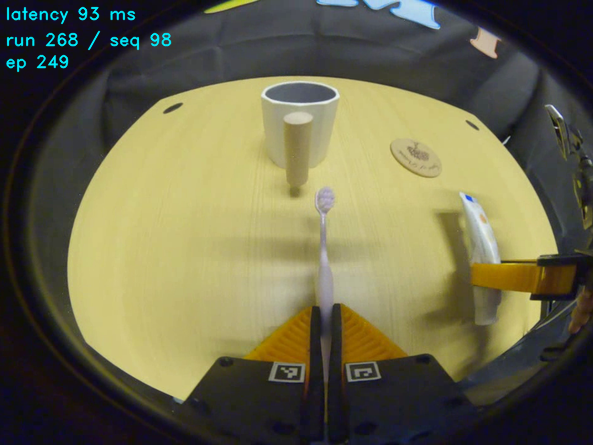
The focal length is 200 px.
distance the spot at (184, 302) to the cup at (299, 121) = 7.9 inches
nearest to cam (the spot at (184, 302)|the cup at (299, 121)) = the cup at (299, 121)
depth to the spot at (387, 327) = 5.7 inches
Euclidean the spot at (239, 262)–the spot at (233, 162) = 5.5 inches
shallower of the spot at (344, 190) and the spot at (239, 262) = the spot at (239, 262)
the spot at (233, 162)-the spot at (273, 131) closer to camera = the spot at (273, 131)
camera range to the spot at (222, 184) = 8.5 inches
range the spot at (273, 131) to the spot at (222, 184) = 3.5 inches
